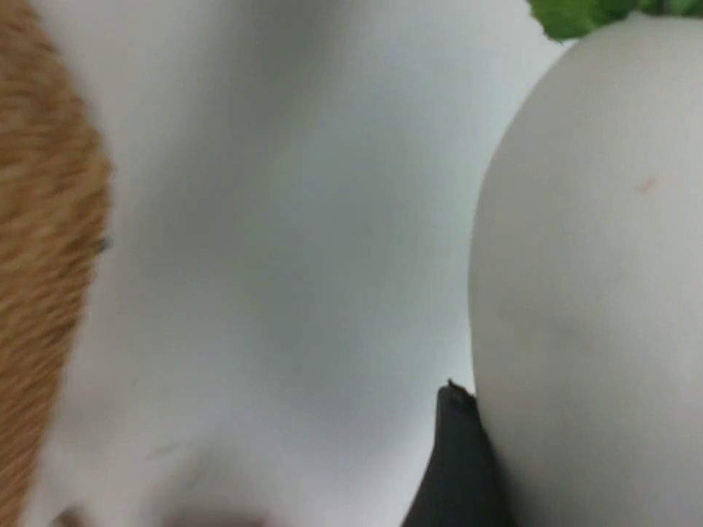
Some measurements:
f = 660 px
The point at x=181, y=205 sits 175 millimeters from the camera.
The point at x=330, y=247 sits 177 millimeters from the camera.
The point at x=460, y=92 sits 164 millimeters from the camera.
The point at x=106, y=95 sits 167 millimeters from the camera.
